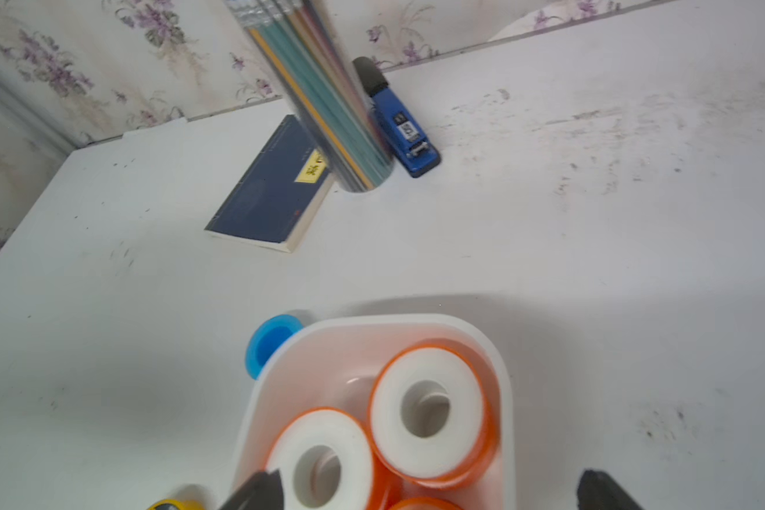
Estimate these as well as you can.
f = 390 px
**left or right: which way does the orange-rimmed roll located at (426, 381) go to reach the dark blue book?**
left

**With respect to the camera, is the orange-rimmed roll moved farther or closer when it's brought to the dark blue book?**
farther

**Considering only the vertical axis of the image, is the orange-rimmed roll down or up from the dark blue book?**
down

